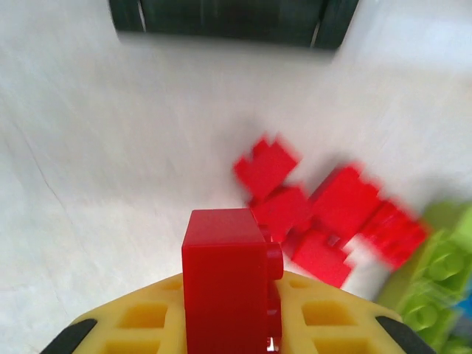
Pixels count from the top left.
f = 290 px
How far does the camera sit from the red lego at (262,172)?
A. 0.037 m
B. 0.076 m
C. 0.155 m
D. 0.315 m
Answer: C
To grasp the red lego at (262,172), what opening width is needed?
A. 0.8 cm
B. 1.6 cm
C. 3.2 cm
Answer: C
